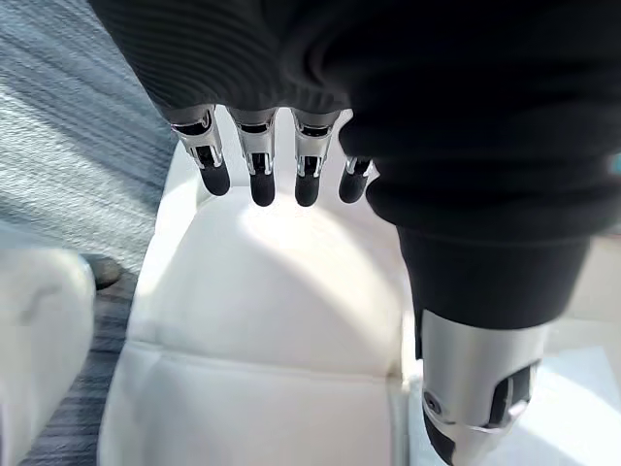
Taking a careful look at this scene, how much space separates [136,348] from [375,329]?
29.1 cm

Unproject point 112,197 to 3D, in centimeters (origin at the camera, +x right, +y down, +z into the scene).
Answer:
(-36.5, -7.8, 52.0)

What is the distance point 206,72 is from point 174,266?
326 millimetres

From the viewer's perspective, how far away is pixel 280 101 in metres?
0.085

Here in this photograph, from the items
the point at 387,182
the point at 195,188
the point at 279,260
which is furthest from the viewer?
the point at 195,188

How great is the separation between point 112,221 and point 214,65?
22.07 inches

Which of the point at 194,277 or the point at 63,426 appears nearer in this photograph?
the point at 194,277

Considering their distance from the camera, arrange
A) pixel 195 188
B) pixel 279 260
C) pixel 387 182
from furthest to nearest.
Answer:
1. pixel 195 188
2. pixel 279 260
3. pixel 387 182

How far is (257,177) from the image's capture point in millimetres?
161

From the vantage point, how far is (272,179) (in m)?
0.167

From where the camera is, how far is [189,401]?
9.78 inches

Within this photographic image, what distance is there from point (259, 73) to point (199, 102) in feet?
0.096

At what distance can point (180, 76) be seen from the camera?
0.076 meters

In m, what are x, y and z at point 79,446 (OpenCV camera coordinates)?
(-0.362, 0.309, 0.439)

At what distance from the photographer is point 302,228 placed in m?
0.292

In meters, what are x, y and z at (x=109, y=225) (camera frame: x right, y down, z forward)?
(-0.366, -0.028, 0.514)

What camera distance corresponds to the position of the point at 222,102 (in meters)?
0.088

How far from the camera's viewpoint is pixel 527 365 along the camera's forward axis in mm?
58

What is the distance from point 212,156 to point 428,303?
0.394ft

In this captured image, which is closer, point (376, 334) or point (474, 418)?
point (474, 418)

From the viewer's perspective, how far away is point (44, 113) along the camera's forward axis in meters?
0.467

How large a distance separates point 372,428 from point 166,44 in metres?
0.369

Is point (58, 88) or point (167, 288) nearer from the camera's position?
point (167, 288)
